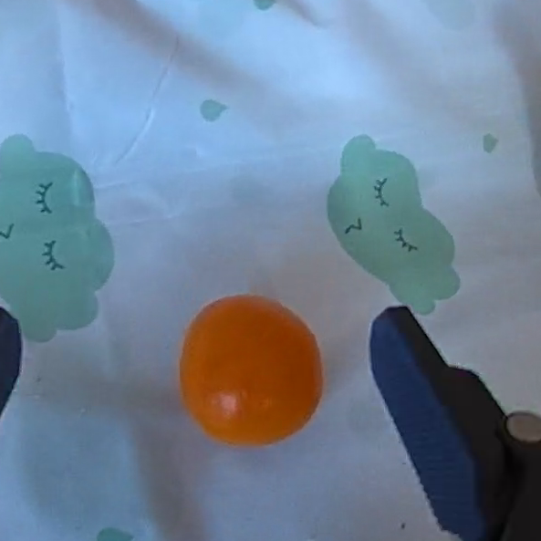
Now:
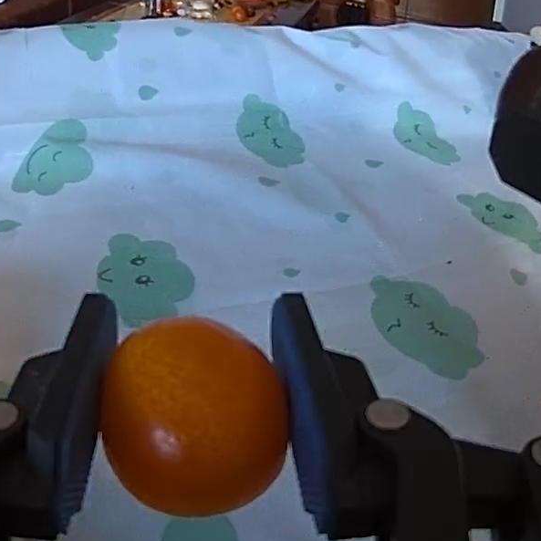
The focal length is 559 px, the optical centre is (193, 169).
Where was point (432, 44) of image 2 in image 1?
out of view
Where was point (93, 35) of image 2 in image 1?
out of view
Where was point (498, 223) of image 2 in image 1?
hidden
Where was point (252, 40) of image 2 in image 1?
[31, 7]
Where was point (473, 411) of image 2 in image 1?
out of view
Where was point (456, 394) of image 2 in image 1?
out of view
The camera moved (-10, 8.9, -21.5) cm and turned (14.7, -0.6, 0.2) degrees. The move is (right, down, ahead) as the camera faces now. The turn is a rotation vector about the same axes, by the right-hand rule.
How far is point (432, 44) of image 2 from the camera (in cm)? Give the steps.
Match in image 1: out of view, so can't triangulate
Depth ~ 43.8 cm
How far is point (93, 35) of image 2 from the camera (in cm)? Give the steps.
Match in image 1: out of view, so can't triangulate
Depth ~ 39.5 cm
